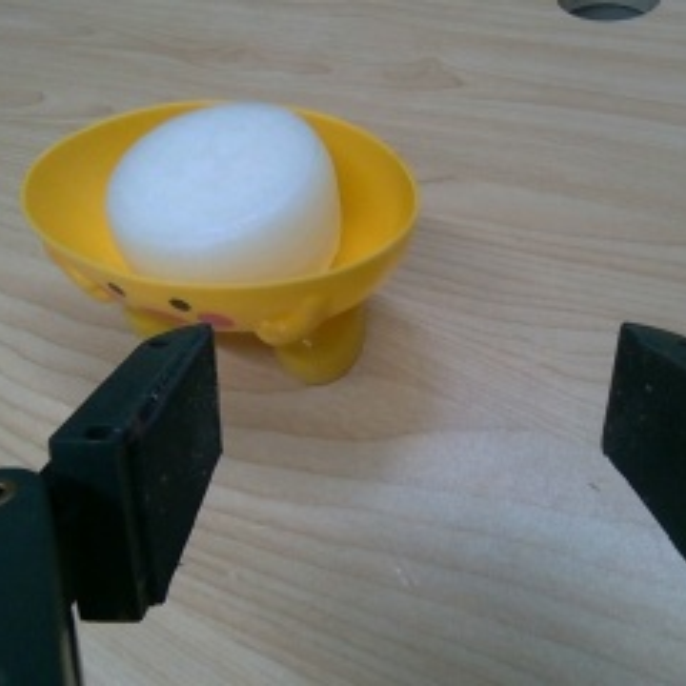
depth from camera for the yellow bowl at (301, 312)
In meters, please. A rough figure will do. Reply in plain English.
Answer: The yellow bowl at (301, 312) lies at roughly 0.16 m from the camera.
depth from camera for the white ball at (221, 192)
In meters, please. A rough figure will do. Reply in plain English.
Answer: The white ball at (221, 192) lies at roughly 0.16 m from the camera.
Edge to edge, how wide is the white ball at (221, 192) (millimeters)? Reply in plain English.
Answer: Side to side, the width of the white ball at (221, 192) is about 62 mm.
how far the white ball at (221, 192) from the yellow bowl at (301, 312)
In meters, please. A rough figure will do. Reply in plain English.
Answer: Straight-line distance, the white ball at (221, 192) to the yellow bowl at (301, 312): 0.04 m.
